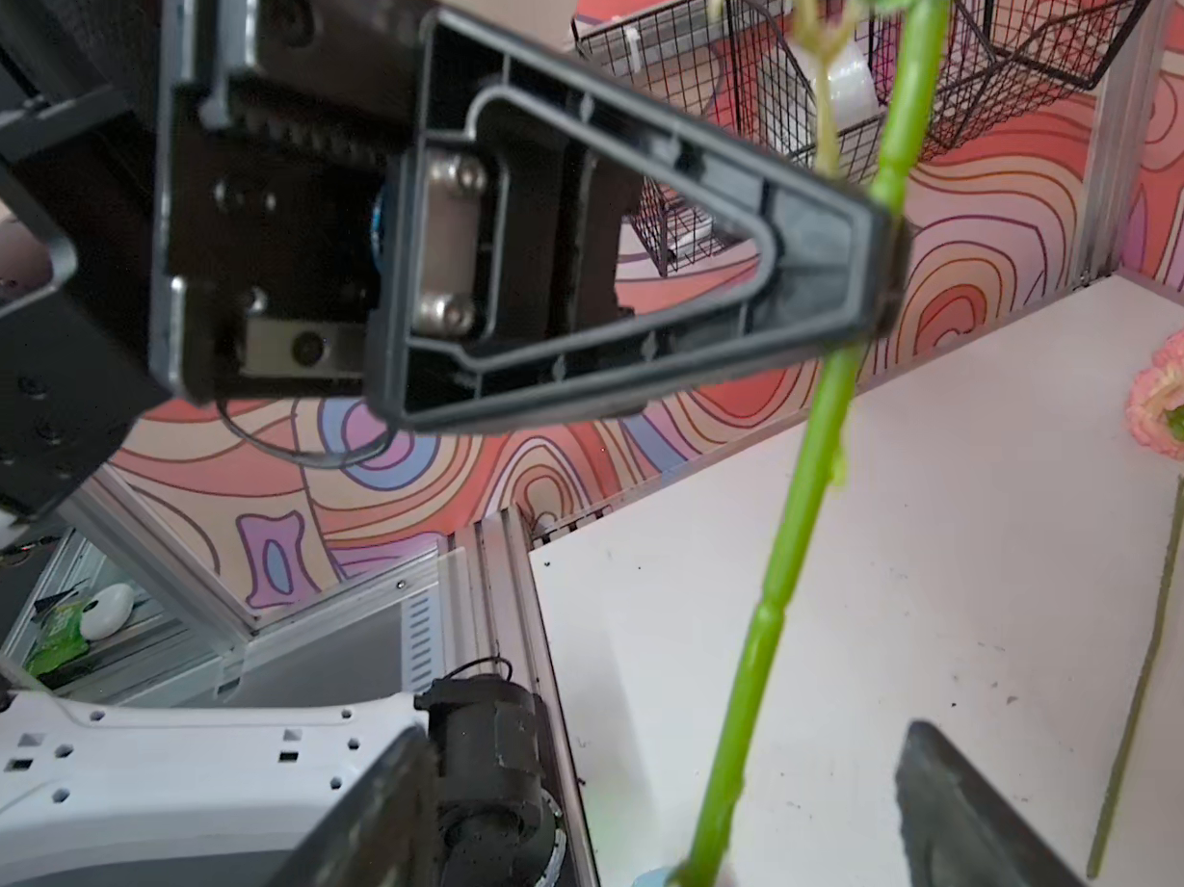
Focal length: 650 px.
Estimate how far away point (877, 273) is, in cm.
8.1
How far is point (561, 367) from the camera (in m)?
0.104
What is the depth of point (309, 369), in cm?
11.8
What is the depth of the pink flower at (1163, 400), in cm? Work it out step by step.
Real size ~ 7.1 cm
Endpoints: (1156, 451), (1169, 361)
Apparent size = sqrt((1169 - 1156)**2 + (451 - 361)**2) = 91 px
Distance = focal length * real size / apparent size = 650 * 7.1 / 91 = 50.7 cm
